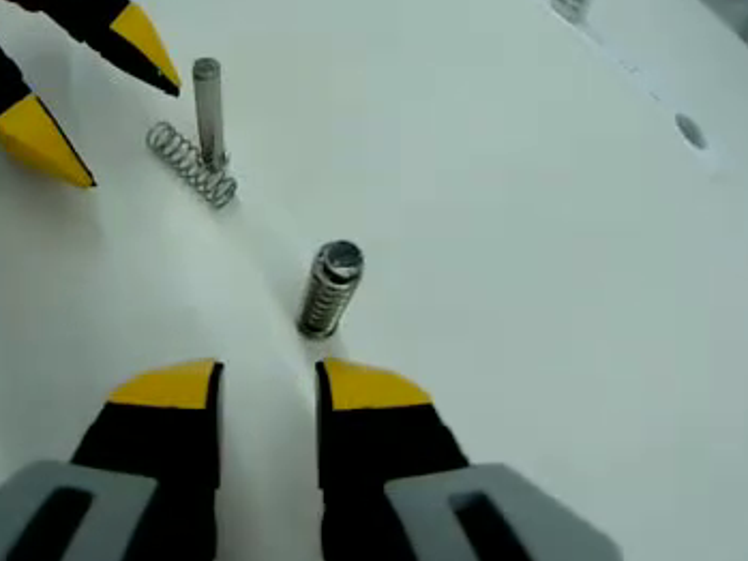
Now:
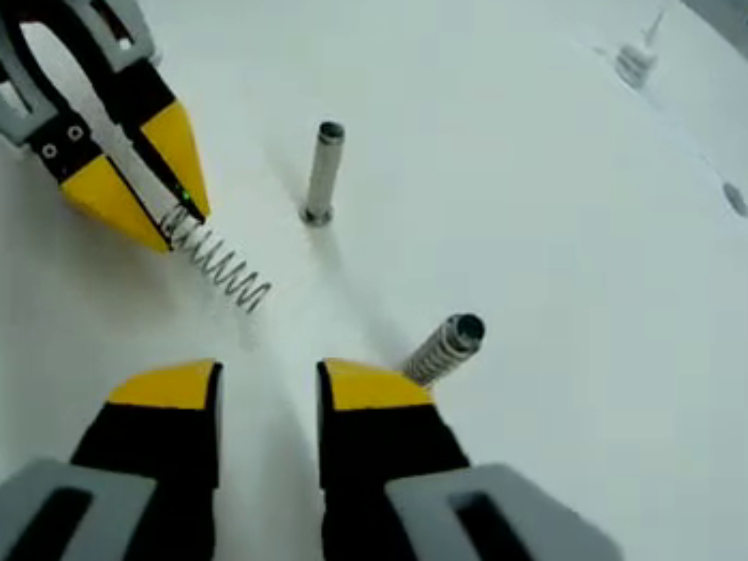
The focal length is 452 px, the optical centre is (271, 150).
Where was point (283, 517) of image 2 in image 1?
hidden
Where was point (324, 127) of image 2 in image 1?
[199, 63]
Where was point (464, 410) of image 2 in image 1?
[376, 354]
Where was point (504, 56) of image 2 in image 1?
out of view
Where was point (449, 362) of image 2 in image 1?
[335, 297]
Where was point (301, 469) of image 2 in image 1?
hidden
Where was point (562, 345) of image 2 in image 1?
[491, 283]
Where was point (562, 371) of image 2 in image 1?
[492, 311]
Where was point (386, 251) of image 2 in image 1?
[287, 190]
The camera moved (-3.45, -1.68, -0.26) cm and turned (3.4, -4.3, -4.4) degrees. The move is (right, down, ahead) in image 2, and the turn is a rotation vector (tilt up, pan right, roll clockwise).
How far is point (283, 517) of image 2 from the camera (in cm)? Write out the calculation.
In image 1: hidden, so can't triangulate
Depth by eye: about 12.5 cm
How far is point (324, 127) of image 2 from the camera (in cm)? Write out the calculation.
In image 1: (199, 63)
Lens distortion: small
Without the rotation = (199, 63) rotated by (-3.4, 4.3, 4.4) degrees = (240, 87)
Parallax in x = 240 - 324 = -84 px
Pixels from centre = 240 - 271 = -31 px
Depth = (focal length * move right - pixels from centre * move ahead) / parallax = (452 * (-3.45) - (-31) * (-0.26)) / (-84) = (-1559.4 - 8.06) / (-84) = -1567.46 / (-84) = 18.7 cm
